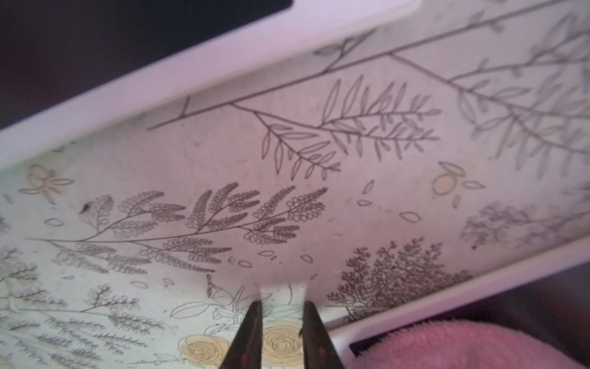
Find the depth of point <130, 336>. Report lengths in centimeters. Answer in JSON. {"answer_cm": 10.3}
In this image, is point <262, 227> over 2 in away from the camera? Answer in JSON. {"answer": true}
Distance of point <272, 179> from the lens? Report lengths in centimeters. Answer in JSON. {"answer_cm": 6.7}
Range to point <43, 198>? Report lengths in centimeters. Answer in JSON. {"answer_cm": 6.9}
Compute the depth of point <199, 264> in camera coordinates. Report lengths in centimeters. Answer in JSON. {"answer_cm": 8.2}
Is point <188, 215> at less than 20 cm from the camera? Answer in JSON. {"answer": true}
